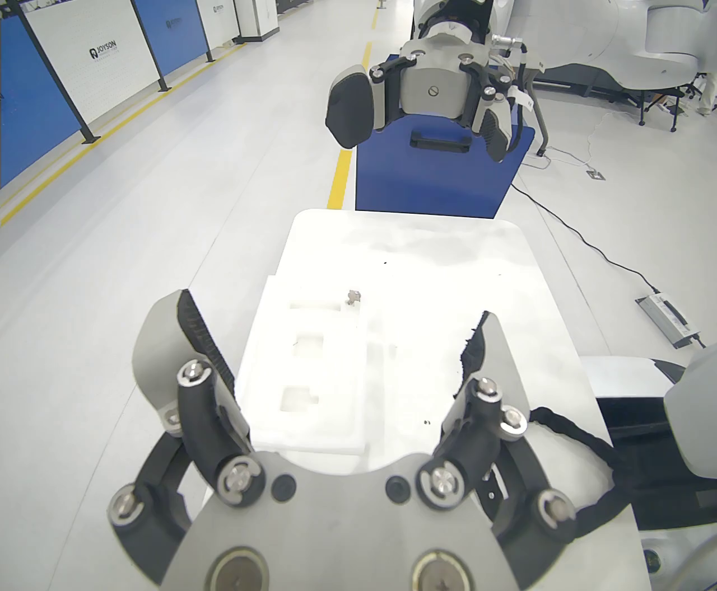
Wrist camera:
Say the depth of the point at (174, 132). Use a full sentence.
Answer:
The camera sees the point at (174, 132) at a depth of 2.48 m.
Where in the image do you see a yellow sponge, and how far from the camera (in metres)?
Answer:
I can't spot any yellow sponge.
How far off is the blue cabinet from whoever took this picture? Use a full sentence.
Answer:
The photo places the blue cabinet at a depth of 0.68 m.
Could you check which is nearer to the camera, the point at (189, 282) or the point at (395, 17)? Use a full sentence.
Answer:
The point at (189, 282) and the point at (395, 17) differ in depth, and the closer of them is the point at (189, 282).
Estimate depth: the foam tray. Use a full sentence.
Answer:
Looking through the camera, the foam tray is about 0.41 m away.
